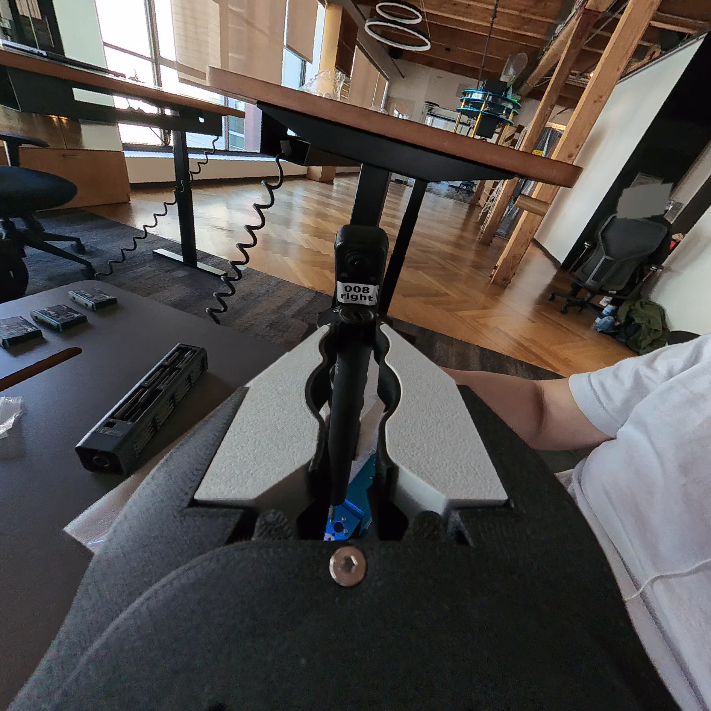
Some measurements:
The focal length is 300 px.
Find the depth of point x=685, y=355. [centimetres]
31.0 cm
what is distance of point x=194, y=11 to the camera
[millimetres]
3323 mm
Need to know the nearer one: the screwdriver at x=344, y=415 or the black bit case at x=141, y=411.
the screwdriver
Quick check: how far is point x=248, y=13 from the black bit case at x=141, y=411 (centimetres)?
598.6 cm
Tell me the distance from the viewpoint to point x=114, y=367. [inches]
15.6 in
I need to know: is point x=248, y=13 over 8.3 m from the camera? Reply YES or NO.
NO
